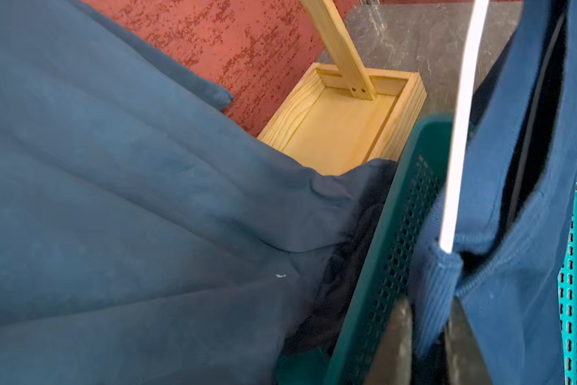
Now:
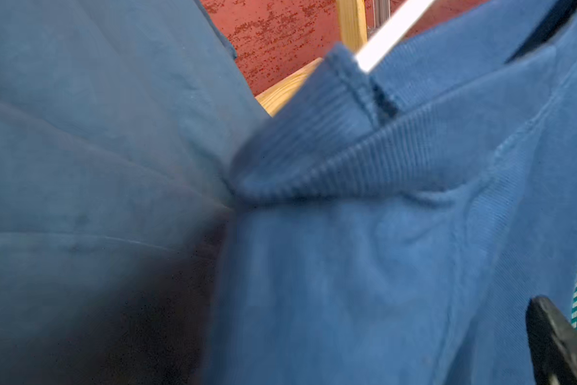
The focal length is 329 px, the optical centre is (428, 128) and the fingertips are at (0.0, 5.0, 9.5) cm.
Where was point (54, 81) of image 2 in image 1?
[31, 259]
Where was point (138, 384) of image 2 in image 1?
out of view
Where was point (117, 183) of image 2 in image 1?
[120, 338]
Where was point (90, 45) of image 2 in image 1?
[59, 198]
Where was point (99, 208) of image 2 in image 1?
[110, 369]
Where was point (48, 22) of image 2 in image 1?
[5, 205]
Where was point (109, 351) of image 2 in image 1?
out of view
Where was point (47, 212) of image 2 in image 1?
out of view
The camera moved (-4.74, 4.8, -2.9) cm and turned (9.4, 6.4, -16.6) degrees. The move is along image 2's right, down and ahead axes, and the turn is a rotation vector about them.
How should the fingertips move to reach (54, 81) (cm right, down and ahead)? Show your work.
Match in image 1: (31, 259)
Lens distortion: small
Corrected for the turn = (31, 259) rotated by (-9.4, -6.4, 16.6) degrees = (-140, 196)
Shift in x = -140 - 54 = -194 px
Pixels from centre = -140 - 428 = -568 px
Depth = (focal length * move right - pixels from centre * move ahead) / shift = (329 * (-4.74) - (-568) * (-2.9)) / (-194) = (-1559.46 - 1647.2) / (-194) = -3206.66 / (-194) = 16.5 cm
Right of the camera ~ -18.8 cm
Down from the camera ~ -2.2 cm
From the fingertips = (right, down, depth) - fingertips = (-18.8, -2.2, 16.5) - (0.0, 5.0, 9.5) = (-18.8, -7.2, 7.0) cm
Between the fingers? no
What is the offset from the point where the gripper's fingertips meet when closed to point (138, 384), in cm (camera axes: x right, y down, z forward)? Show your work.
Match in image 1: out of view, so can't triangulate
Depth by eye ~ 18.8 cm
Right of the camera ~ -16.6 cm
Down from the camera ~ 13.7 cm
From the fingertips = (right, down, depth) - fingertips = (-16.6, 13.7, 18.8) - (0.0, 5.0, 9.5) = (-16.6, 8.7, 9.3) cm
Between the fingers? no
